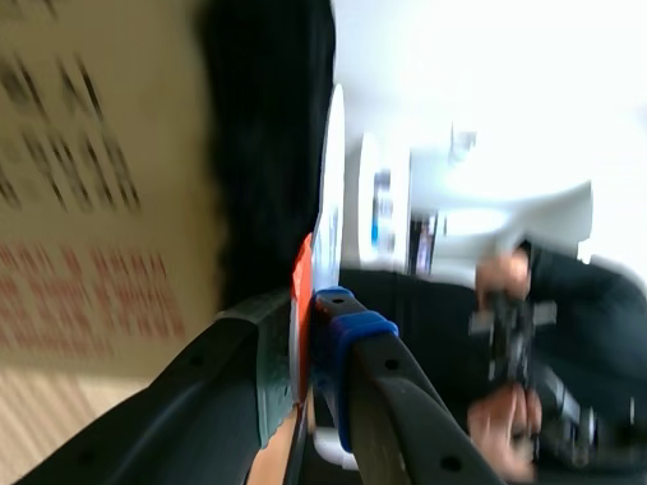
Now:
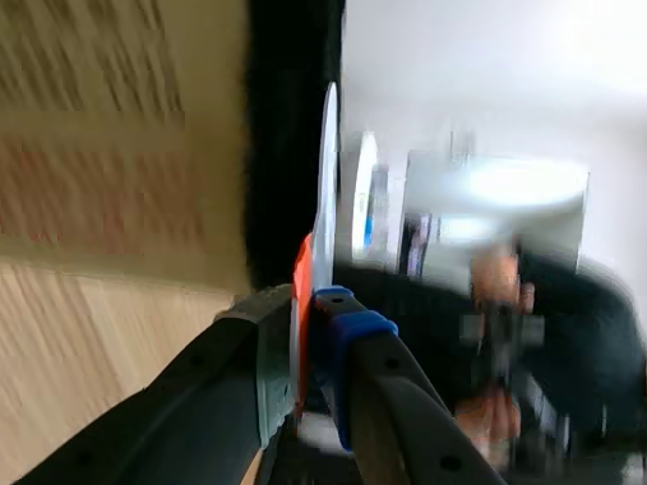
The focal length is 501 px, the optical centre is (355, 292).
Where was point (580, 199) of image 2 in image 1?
[587, 186]
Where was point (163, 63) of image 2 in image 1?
[105, 143]
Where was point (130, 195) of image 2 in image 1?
[90, 292]
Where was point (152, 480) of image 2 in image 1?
on the gripper
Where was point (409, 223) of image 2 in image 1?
[415, 223]
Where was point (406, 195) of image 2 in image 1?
[410, 195]
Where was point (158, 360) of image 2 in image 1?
hidden
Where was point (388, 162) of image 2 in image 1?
[390, 163]
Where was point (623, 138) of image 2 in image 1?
[627, 121]
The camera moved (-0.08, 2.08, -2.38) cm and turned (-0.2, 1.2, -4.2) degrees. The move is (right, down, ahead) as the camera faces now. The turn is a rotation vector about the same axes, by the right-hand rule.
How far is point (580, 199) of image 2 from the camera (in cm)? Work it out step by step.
In image 1: (587, 186)
Lens distortion: small
Without the rotation = (587, 186) rotated by (0.2, -1.2, 4.2) degrees = (582, 202)
Parallax in y = 202 − 199 = 3 px, too small to triangulate
Depth ≈ 253.7 cm
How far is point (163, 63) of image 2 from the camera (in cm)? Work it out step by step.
In image 1: (105, 143)
Lens distortion: small
Without the rotation = (105, 143) rotated by (0.2, -1.2, 4.2) degrees = (103, 121)
Parallax in x = 103 − 163 = -60 px
Pixels from centre = 103 − 355 = -252 px
Depth = (focal length × move right − pixels from centre × move ahead) ÷ parallax = (501 × (-0.08) − (-252) × (-2.38)) ÷ (-60) = (-40.08 − 599.76) ÷ (-60) = -639.84 ÷ (-60) = 10.7 cm
